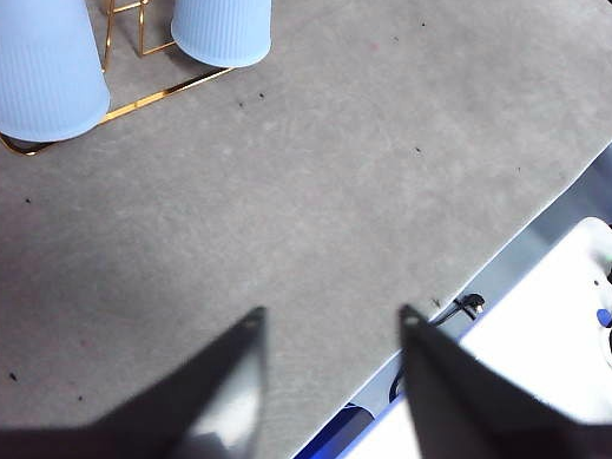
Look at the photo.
the cup rack at pixel (x=136, y=107) depth estimate (inches) = 17.7
the surface at (x=135, y=119) depth value (inches) = 17.5
depth reading for the surface at (x=302, y=325) (inches) = 16.3
proximity winner the surface at (x=571, y=142) vs the surface at (x=494, y=223) = surface at (x=494, y=223)
